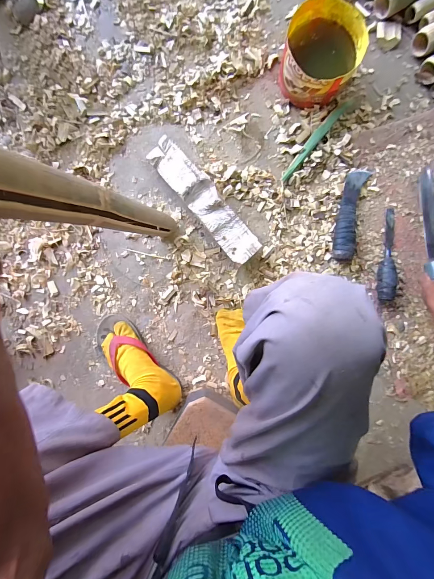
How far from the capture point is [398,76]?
24.39 inches

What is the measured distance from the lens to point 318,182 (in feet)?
2.04

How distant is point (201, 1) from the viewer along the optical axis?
60.7 cm

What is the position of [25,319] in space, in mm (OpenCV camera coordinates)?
(-424, 66, 626)

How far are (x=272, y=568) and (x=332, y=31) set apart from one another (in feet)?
2.78

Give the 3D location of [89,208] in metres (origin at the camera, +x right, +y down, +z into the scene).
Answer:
(-0.135, -0.086, 0.300)

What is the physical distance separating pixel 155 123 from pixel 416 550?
0.74 metres

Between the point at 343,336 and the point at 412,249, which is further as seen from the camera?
the point at 412,249

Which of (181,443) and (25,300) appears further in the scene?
(25,300)

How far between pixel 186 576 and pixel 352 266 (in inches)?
22.66

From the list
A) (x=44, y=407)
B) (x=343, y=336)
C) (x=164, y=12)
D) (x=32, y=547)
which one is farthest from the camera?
(x=164, y=12)

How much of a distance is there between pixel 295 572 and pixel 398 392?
0.51 metres

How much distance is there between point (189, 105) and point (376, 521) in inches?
28.36

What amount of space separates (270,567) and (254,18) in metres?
0.90

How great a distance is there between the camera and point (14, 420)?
0.752 ft

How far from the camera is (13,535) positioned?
22.3 centimetres

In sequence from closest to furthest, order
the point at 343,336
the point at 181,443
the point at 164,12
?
the point at 343,336
the point at 181,443
the point at 164,12

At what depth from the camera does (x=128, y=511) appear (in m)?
0.37

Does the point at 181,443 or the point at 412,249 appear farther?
the point at 412,249

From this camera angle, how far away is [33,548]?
0.783 ft

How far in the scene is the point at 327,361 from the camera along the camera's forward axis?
0.628ft

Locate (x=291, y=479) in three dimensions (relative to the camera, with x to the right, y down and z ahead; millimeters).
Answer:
(84, 214, 318)

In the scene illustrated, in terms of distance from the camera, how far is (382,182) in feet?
2.02
